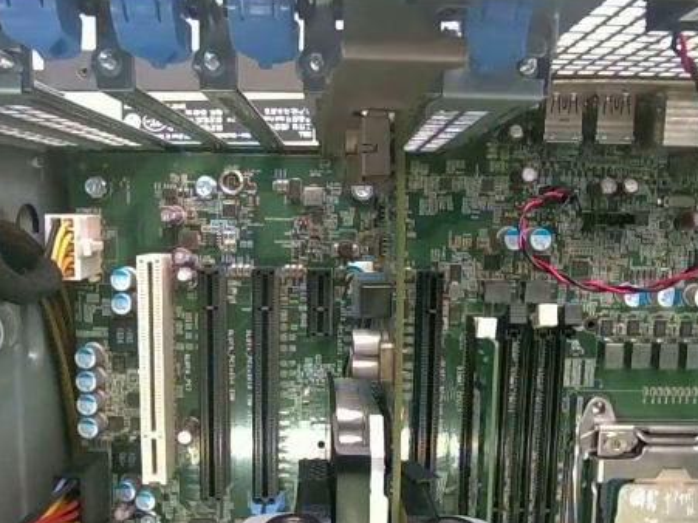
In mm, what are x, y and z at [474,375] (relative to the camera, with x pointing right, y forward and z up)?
(47, 230, -43)

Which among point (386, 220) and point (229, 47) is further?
point (386, 220)

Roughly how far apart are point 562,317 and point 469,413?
5.2cm

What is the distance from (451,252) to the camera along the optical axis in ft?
0.763

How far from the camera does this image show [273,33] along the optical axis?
0.110 meters

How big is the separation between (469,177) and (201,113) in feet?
0.367

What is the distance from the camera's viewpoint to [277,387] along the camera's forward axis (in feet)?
0.767

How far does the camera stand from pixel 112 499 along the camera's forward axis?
23.2 cm

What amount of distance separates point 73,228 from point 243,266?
6.1 cm

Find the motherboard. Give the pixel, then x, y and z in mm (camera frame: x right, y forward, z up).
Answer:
[615, 265], at (101, 233, -2)

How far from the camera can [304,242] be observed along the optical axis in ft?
0.759

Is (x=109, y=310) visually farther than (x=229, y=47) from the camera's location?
Yes

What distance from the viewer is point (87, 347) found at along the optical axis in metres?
0.227

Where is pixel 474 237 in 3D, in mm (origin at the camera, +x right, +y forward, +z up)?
(47, 232, 9)

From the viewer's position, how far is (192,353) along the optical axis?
0.233 m

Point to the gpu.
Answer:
[359, 443]

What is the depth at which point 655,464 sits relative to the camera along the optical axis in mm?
233

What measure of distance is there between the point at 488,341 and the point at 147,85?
13.9 cm
